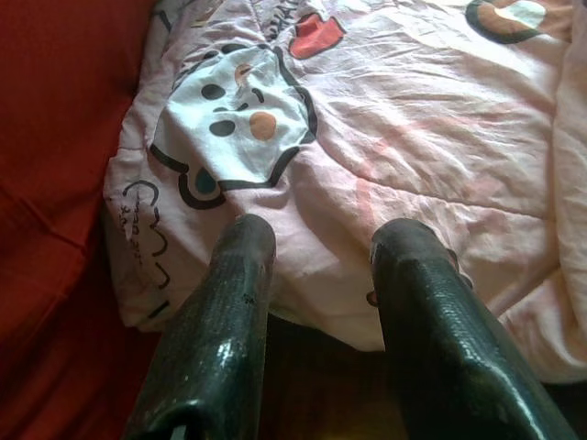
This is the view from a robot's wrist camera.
(1) Find the real distance, not the image one, between point [573, 342] and point [404, 229]. Use m. Digits only.
Solution: 0.189
(2) Find the real distance, not the image one, between point [21, 102] and point [56, 55]. Use m. Digits only.
Solution: 0.052
(3) Find the real distance, not the image one, between point [475, 284] and point [255, 110]. Use m. Digits only.
Solution: 0.233
(4) What distance separates point [56, 55] from the camera, in m? Digits only.
Solution: 0.300
(5) Figure out whether point [21, 102] or point [573, 342] is nearer the camera.
Solution: point [573, 342]
(6) How far away does point [404, 229] sit from the point where this was shot, in m? Digits only.
Solution: 0.089
